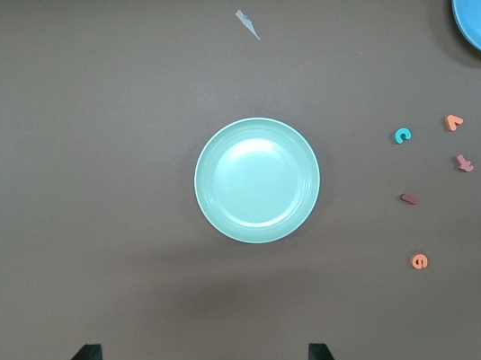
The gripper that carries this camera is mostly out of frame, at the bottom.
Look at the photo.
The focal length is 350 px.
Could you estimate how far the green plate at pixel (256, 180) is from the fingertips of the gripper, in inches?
16.8 in
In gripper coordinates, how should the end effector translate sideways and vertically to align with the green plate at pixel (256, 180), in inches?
right by 2.2 in / up by 3.6 in
